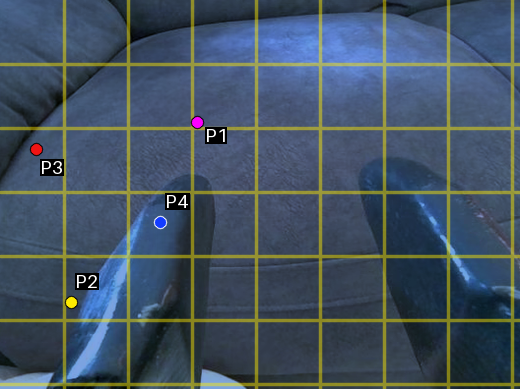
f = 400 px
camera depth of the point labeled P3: 35.2 cm.
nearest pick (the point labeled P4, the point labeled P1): The point labeled P4.
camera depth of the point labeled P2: 30.5 cm.
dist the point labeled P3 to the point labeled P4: 34.4 cm.
